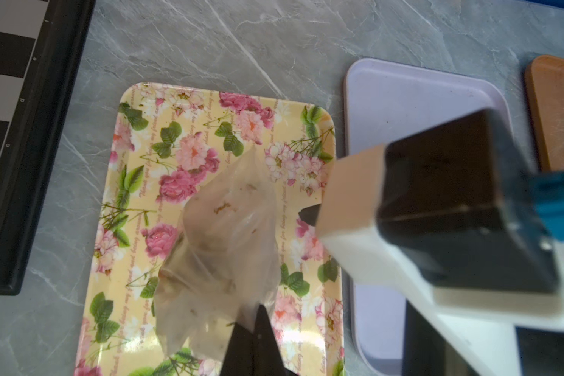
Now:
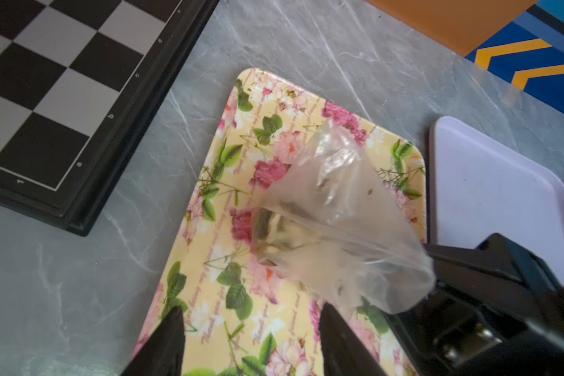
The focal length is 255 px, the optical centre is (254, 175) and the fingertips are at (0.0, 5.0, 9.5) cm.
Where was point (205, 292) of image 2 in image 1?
[132, 309]
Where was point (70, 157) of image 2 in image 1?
out of view
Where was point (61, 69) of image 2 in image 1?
out of view
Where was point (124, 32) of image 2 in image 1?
out of view
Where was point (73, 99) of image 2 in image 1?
out of view
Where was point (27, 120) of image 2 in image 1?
out of view
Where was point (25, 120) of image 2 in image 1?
out of view
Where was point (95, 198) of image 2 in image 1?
[15, 261]
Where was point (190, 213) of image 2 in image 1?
[98, 250]
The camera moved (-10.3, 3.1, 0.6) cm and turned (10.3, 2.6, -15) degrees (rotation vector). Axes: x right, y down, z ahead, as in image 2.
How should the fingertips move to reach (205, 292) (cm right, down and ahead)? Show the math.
In image 1: (132, 309)
Lens distortion: small
Corrected for the turn = (132, 309) rotated by (-10.3, -2.6, 15) degrees = (61, 333)
Shift in x = 61 - 205 = -144 px
Pixels from centre = 61 - 254 = -193 px
Depth = (focal length * move right - pixels from centre * move ahead) / shift = (255 * (-10.3) - (-193) * 0.6) / (-144) = (-2626.5 - (-115.8)) / (-144) = -2510.7 / (-144) = 17.4 cm
Right of the camera: about -3.3 cm
Down from the camera: about 7.5 cm
From the fingertips = (right, down, depth) - fingertips = (-3.3, 7.5, 17.4) - (0.0, 5.0, 9.5) = (-3.3, 2.5, 7.9) cm
Would closing now pinch that exact spot? no
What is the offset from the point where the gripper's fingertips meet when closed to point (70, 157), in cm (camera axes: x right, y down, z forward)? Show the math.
In image 1: out of view, so can't triangulate
Estimated depth: about 15.2 cm
Right of the camera = (x - centre x) * depth / focal length = (70 - 254) * 15.2 / 255 = -11.0 cm
Down from the camera = (y - centre y) * depth / focal length = (157 - 175) * 15.2 / 255 = -1.1 cm
From the fingertips = (right, down, depth) - fingertips = (-11.0, -1.1, 15.2) - (0.0, 5.0, 9.5) = (-11.0, -6.1, 5.7) cm
Would closing now pinch that exact spot? no
